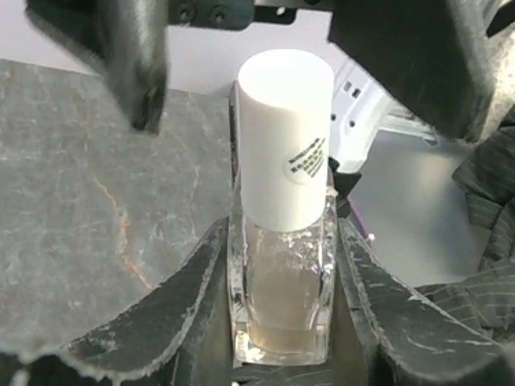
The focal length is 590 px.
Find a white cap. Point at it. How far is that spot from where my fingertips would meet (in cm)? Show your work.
Where the fingertips would meet: at (283, 230), depth ≈ 14.9 cm
White cap: at (284, 75), depth ≈ 9.5 cm
Forward = object depth − fingertip depth = 9.5 − 14.9 = -5.4 cm
Right of the fingertips ≈ 0.1 cm
Down from the fingertips ≈ -3.1 cm
Straight-line distance = √(forward² + right² + down²) = √((-5.4)² + 0.1² + (-3.1)²) = 6.2 cm
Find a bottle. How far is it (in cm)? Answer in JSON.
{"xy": [284, 222], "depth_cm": 10.9}
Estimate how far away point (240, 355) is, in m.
0.128
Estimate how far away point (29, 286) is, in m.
0.519
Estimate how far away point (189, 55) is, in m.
0.812
